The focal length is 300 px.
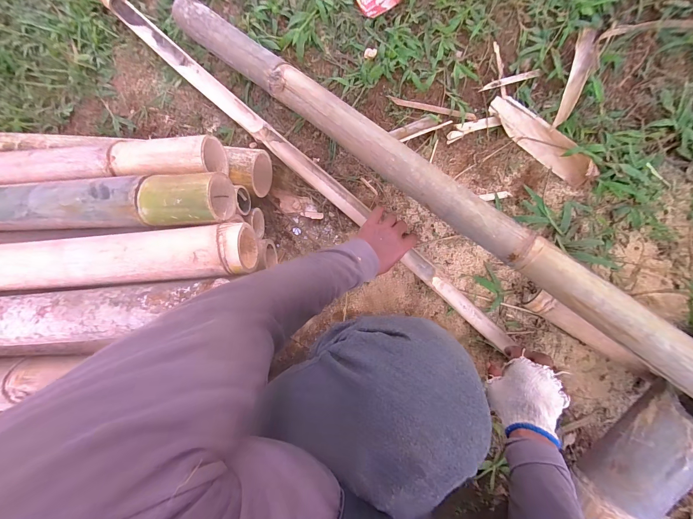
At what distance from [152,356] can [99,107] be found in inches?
32.03

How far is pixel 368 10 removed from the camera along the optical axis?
633mm

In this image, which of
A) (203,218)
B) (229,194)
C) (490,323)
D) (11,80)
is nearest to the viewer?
(203,218)

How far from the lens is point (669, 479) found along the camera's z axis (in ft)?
1.331

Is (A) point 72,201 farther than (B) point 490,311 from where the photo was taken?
No

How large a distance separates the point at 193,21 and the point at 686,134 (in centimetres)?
96.7

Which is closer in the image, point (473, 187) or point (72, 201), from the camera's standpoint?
point (72, 201)

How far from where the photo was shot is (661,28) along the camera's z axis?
558 mm

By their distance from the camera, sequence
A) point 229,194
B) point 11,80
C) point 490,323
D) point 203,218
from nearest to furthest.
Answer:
point 203,218
point 229,194
point 490,323
point 11,80

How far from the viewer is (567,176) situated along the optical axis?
57.6 centimetres

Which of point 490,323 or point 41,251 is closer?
point 41,251

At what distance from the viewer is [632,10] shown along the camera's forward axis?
570mm

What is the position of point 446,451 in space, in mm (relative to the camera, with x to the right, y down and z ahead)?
(65, 124, 191)

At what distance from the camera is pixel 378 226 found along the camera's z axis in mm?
518

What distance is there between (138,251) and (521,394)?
0.597 metres

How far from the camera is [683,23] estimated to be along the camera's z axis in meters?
0.554

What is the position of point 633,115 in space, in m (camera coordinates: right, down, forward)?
(0.555, -0.279, 0.574)

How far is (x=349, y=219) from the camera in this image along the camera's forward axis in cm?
61.4

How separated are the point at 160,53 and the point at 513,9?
76.5 centimetres

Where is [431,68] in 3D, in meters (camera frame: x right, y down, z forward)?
(0.172, -0.388, 0.602)

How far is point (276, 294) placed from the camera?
0.993ft

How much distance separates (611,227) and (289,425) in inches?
26.47

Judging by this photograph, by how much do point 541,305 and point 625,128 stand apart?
392mm
